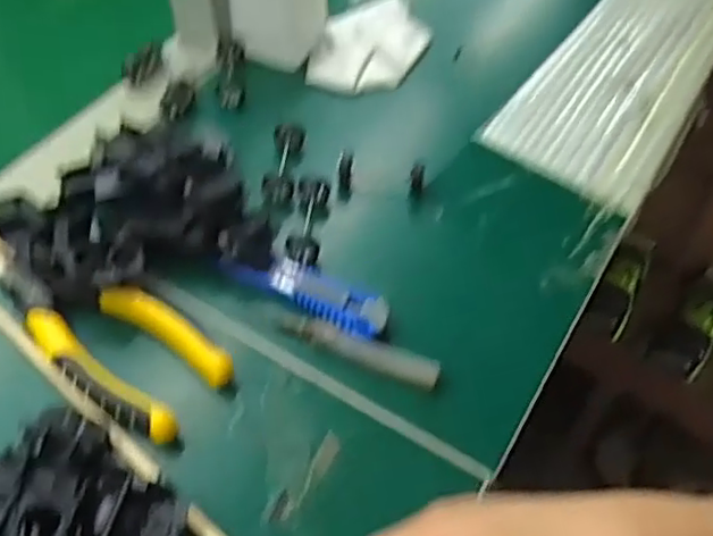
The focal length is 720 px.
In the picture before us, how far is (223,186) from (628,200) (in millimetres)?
249

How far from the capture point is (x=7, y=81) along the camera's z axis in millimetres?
838

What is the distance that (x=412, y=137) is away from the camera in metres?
0.98

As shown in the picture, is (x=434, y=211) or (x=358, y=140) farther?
(x=358, y=140)

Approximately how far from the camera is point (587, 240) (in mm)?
427

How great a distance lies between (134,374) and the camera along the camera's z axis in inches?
14.93

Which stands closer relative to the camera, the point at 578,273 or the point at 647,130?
the point at 578,273

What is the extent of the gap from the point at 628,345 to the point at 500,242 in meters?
0.28

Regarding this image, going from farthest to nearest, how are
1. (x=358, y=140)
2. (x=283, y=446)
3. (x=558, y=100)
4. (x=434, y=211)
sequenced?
(x=358, y=140) > (x=558, y=100) > (x=434, y=211) > (x=283, y=446)

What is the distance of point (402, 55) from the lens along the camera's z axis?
520 millimetres

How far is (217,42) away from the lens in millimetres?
505

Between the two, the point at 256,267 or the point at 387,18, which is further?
the point at 387,18

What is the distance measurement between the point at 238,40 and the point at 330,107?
0.08 m

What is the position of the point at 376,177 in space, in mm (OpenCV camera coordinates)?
(27, -124, 995)

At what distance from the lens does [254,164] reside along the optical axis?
50.3cm

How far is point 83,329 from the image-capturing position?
0.38 meters

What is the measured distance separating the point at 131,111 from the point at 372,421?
27.5 centimetres

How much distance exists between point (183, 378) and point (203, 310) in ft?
0.12

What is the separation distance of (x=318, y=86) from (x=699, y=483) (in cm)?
51.7

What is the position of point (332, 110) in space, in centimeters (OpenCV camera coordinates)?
(-1.8, -11.3, 52.1)

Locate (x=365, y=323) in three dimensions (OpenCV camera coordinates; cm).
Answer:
(0.4, 2.9, 38.0)

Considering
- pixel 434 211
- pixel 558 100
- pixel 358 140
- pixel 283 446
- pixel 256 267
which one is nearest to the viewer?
pixel 283 446

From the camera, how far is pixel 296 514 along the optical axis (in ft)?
1.07
